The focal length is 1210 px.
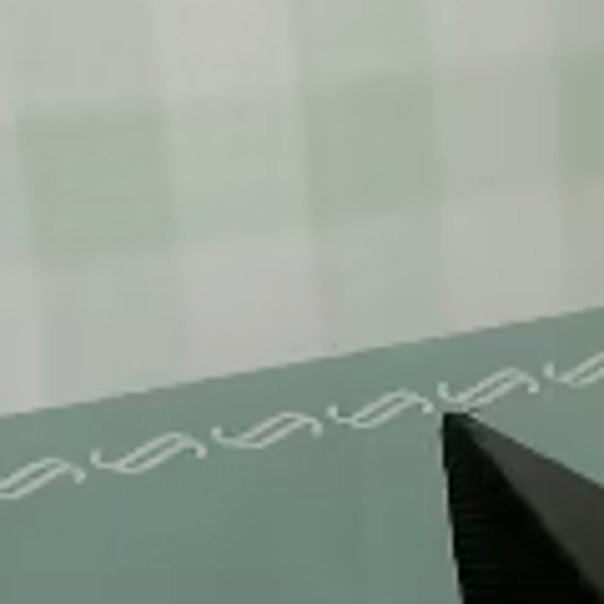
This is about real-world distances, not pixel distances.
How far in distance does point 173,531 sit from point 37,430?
0.05 meters

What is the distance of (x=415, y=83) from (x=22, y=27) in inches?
4.23

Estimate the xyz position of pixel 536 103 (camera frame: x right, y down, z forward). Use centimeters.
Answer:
(6.6, -5.6, 34.6)

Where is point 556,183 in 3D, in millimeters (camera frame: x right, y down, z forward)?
(73, -34, 354)

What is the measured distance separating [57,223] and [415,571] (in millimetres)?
149

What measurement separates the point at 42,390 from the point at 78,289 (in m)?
0.03

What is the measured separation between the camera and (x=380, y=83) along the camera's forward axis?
33.0cm

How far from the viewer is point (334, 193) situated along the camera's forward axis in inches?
13.07

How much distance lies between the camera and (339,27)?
0.32 m

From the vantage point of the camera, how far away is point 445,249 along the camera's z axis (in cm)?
34.6

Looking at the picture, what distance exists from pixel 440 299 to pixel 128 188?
0.10 metres

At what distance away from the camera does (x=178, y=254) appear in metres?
0.32

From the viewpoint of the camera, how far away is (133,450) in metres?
0.33

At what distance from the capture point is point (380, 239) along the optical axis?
1.113 ft

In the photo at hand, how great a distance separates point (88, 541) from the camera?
0.33m

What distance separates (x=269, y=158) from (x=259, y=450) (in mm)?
82

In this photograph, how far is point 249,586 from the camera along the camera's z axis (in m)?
0.35

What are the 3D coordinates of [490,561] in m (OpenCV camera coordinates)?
(0.017, 0.023, 0.109)
